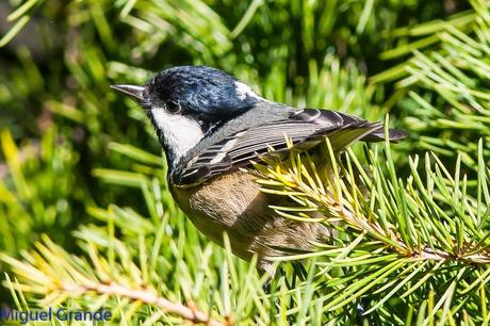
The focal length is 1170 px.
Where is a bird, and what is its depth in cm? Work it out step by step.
Pixel: (230, 149)
Edges: (111, 85), (330, 230)
Size in pixels = sqrt((330 - 111)**2 + (230 - 85)**2) = 263 px
Physical size ~ 7.5 cm
Depth = focal length * physical size / size in pixels = 1170 * 7.5 / 263 = 33.4 cm
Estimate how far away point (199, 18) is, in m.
0.347
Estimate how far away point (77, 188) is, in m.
0.360
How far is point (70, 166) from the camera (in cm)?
36.0
